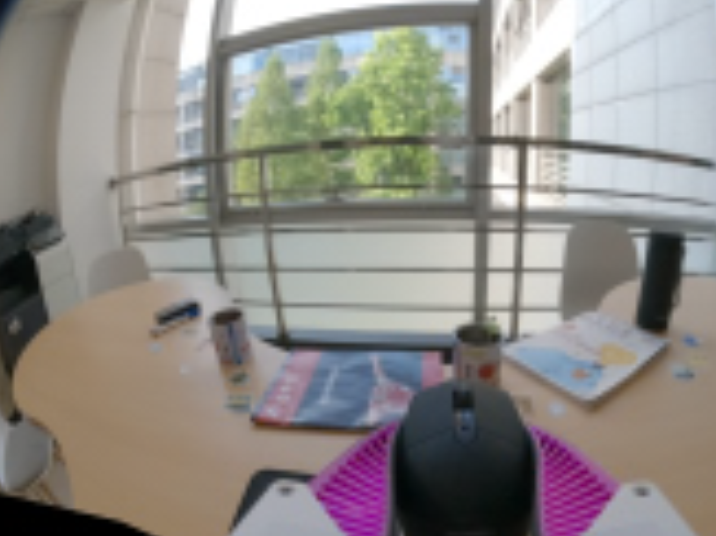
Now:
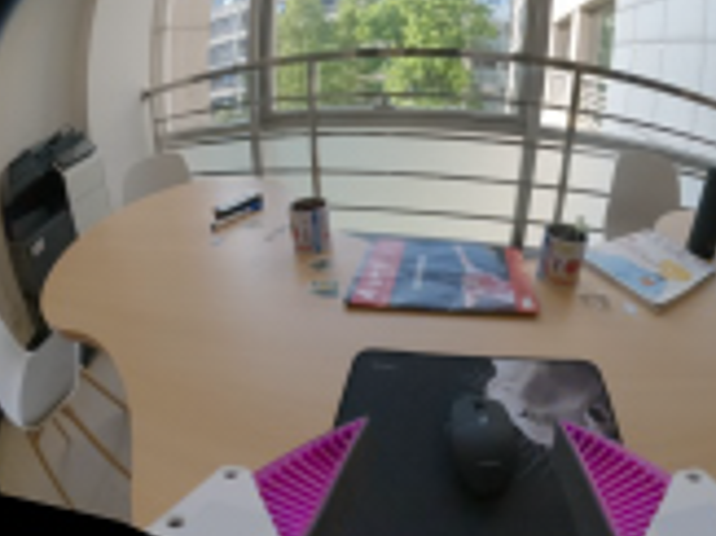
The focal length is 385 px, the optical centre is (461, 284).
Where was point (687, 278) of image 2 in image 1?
[631, 361]
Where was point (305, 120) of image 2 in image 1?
[259, 217]
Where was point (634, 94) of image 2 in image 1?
[590, 160]
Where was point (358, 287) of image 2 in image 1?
[266, 404]
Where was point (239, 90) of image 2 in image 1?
[202, 183]
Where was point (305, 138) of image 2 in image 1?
[261, 235]
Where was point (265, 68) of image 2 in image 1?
[221, 162]
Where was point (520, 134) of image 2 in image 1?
[472, 218]
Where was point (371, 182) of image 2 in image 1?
[327, 278]
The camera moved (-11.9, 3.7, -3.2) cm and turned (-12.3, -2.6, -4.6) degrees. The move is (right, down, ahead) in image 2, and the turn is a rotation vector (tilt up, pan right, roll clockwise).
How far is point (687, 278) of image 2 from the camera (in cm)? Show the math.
Match in image 1: (631, 361)
Lens distortion: too large to triangulate
Depth by eye ~ 64.7 cm
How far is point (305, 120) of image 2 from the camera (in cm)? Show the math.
Match in image 1: (259, 217)
Lens distortion: too large to triangulate
Depth by eye ~ 185.8 cm
